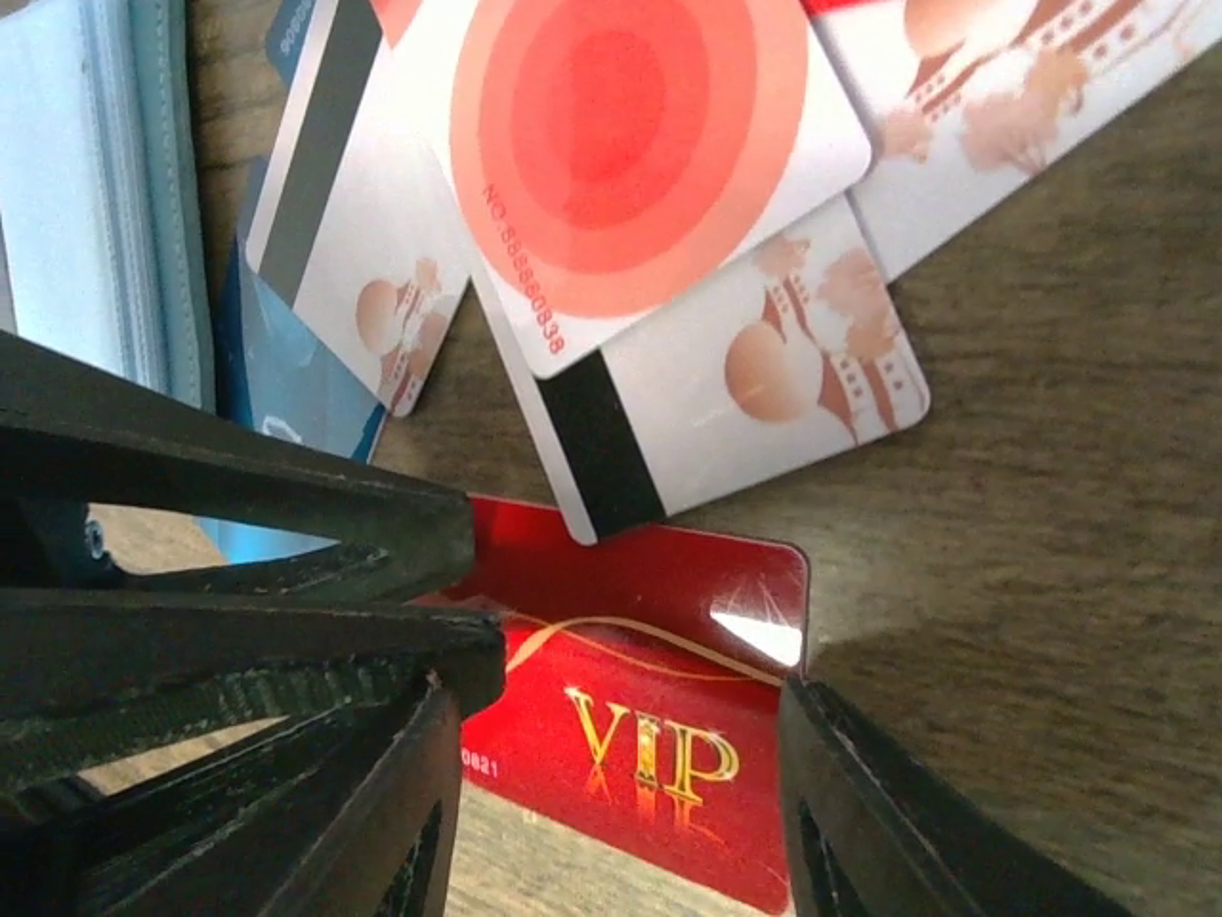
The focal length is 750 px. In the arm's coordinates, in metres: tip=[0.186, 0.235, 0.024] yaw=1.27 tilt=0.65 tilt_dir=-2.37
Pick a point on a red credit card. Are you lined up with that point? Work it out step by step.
Red credit card: pixel (655, 639)
Spot straight below the gripper: (675, 685)
Gap right in the picture ≈ -0.003 m
Gap up in the picture ≈ 0.006 m
Picture right, in the arm's axes = (cos(yaw), sin(yaw)) = (cos(1.27), sin(1.27)) = (0.296, 0.955)
Picture up, in the arm's axes = (-sin(yaw), cos(yaw)) = (-0.955, 0.296)
Move = gap right * picture right + gap up * picture up = -0.003 * (0.296, 0.955) + 0.006 * (-0.955, 0.296) = (-0.007, -0.001) m
Target = tip + move = (0.186, 0.235) + (-0.007, -0.001) = (0.179, 0.234) m
Length of the move = sqrt((-0.007)^2 + (-0.001)^2) = 0.007 m
Lined up (within 0.02 m)? 0.007 < 0.02, so yes
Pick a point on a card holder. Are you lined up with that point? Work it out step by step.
Card holder: pixel (100, 209)
Spot straight below the gripper: (675, 685)
Gap right in the picture ≈ -0.133 m
Gap up in the picture ≈ 0.077 m
Picture right, in the arm's axes = (cos(yaw), sin(yaw)) = (cos(1.27), sin(1.27)) = (0.296, 0.955)
Picture up, in the arm's axes = (-sin(yaw), cos(yaw)) = (-0.955, 0.296)
Move = gap right * picture right + gap up * picture up = -0.133 * (0.296, 0.955) + 0.077 * (-0.955, 0.296) = (-0.113, -0.104) m
Target = tip + move = (0.186, 0.235) + (-0.113, -0.104) = (0.073, 0.131) m
Length of the move = sqrt((-0.113)^2 + (-0.104)^2) = 0.154 m
Lined up (within 0.02 m)? 0.154 >= 0.02, so no
